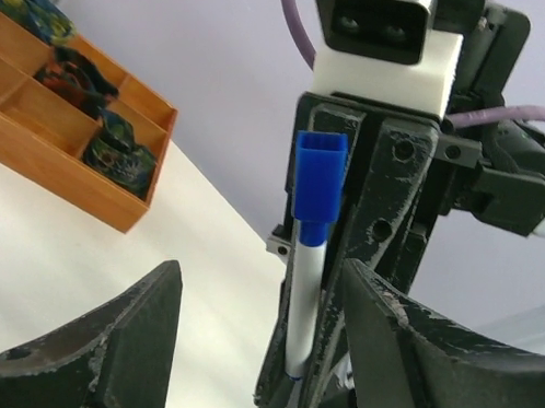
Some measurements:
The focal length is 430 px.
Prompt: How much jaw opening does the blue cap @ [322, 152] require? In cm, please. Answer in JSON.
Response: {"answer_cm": 1.4}

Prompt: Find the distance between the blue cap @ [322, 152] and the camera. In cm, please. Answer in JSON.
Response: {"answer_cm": 12.2}

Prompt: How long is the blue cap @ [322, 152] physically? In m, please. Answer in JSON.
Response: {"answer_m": 0.036}

